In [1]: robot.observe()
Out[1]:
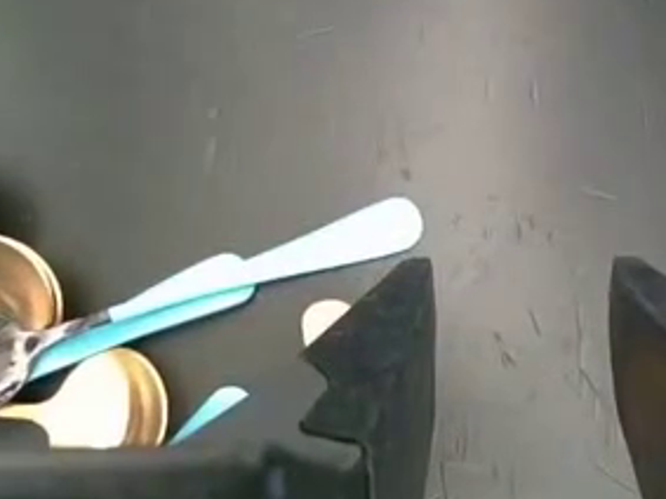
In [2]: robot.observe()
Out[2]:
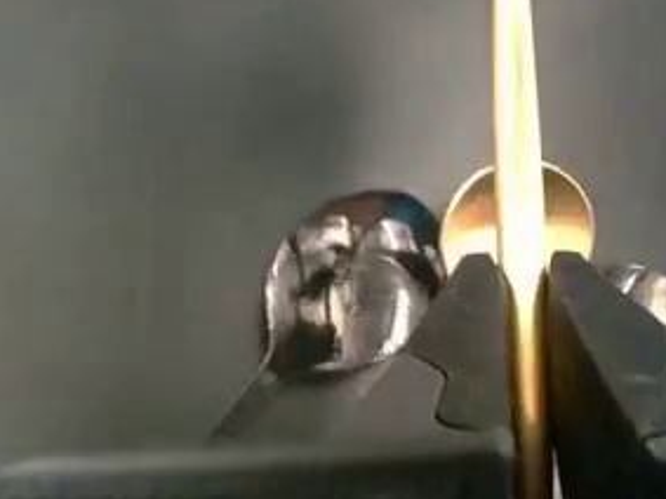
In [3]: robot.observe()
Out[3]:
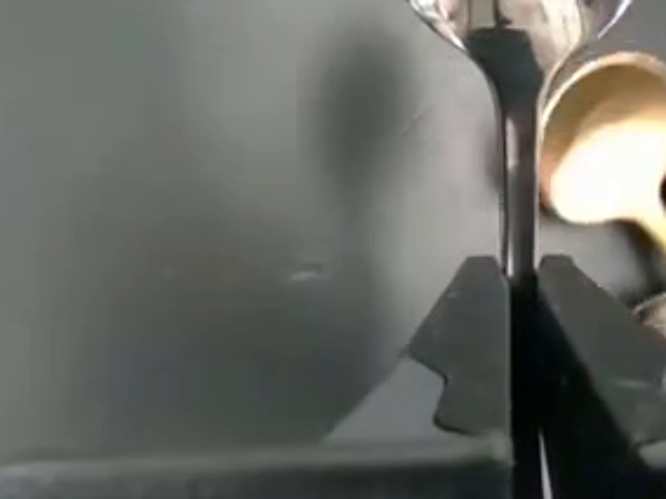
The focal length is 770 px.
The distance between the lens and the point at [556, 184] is 6.8 in.
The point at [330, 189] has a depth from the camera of 7.1 in.
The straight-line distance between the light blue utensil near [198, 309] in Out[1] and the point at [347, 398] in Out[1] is 7.2 in.
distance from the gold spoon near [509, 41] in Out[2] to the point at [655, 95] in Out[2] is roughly 5.1 in
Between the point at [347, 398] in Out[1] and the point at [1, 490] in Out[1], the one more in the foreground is the point at [1, 490] in Out[1].
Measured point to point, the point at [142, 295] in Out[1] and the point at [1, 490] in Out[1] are 8.4 in apart.
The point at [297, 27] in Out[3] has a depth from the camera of 7.1 in.
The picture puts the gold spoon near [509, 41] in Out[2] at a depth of 4.7 in.
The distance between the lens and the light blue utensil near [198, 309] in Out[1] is 9.7 in.
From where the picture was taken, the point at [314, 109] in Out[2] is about 8.2 in away.
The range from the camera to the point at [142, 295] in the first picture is 9.7 in.
